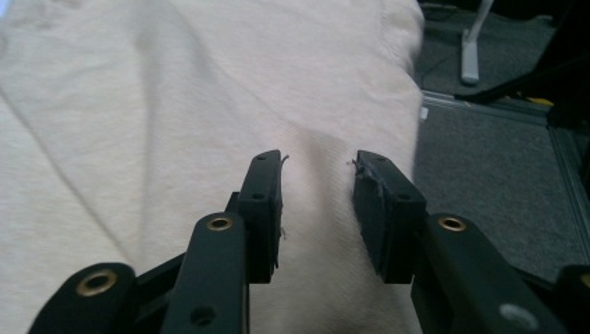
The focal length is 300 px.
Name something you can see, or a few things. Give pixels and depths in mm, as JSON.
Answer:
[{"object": "sweater", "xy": [139, 105], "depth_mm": 207}]

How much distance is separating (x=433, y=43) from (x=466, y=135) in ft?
2.25

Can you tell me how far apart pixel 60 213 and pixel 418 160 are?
1.06 m

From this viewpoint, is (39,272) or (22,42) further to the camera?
(22,42)

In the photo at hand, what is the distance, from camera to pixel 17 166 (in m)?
0.17

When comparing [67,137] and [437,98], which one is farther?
[437,98]

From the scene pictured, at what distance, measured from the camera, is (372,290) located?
11.7cm

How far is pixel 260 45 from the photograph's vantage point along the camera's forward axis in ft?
0.83

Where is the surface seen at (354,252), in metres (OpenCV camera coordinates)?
(0.025, 0.036, 0.126)

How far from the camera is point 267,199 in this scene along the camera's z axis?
7.8cm

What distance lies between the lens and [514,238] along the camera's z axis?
86.5cm

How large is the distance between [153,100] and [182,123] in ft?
0.12

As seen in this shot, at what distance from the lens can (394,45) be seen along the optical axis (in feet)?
0.79

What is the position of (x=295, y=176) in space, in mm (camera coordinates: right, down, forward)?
(1, 5, 159)

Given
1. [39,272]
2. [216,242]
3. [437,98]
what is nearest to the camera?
[216,242]

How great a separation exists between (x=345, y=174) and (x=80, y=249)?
0.13m

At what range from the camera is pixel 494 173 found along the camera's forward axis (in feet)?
3.32

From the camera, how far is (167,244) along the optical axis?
0.451 ft
